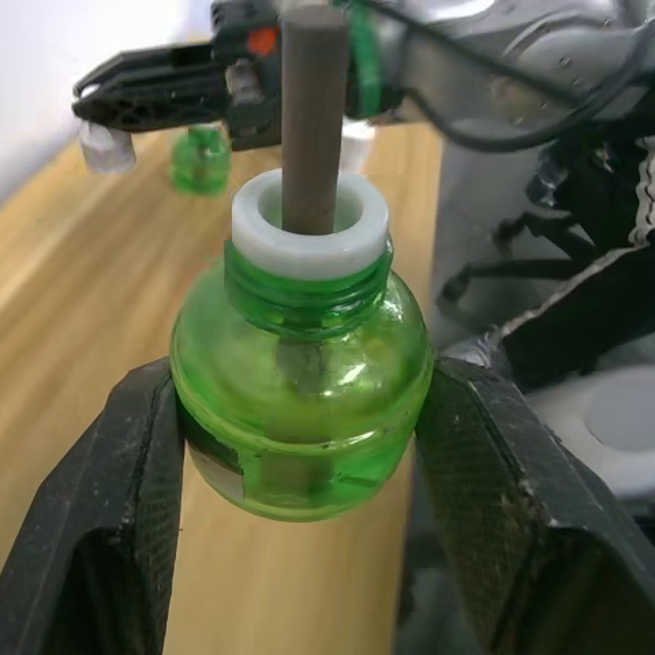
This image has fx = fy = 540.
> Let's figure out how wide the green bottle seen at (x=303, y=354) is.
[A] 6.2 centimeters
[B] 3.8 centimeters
B
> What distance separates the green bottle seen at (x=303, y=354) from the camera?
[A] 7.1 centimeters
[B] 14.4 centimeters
A
